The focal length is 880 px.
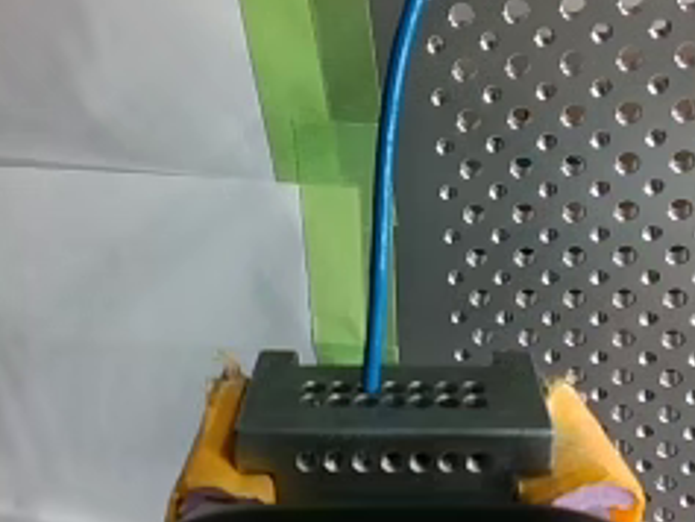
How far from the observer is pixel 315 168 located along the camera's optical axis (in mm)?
370

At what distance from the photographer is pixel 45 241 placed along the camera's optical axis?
1.412 feet

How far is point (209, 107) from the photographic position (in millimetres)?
369

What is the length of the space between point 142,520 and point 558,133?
342 millimetres

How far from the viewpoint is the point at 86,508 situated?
0.537 m

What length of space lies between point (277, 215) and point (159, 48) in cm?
8.3

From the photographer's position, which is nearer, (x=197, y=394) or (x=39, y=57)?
(x=39, y=57)

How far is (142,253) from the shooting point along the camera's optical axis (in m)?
0.418

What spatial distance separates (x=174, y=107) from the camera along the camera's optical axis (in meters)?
0.373

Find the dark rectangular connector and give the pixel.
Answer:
[394, 426]

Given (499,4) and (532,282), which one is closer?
(499,4)

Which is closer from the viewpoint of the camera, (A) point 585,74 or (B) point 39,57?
(A) point 585,74

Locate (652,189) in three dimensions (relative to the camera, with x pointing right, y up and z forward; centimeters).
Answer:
(12.0, 2.8, 34.4)

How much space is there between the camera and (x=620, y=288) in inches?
14.33

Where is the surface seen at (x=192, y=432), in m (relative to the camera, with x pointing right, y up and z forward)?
(-0.083, -0.092, 0.473)

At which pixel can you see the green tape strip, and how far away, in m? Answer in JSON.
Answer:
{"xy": [321, 95], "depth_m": 0.354}

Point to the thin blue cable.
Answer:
(385, 212)

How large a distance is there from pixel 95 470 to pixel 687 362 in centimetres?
33.4

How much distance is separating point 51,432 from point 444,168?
29.1 cm

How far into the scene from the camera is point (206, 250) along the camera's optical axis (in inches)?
16.02
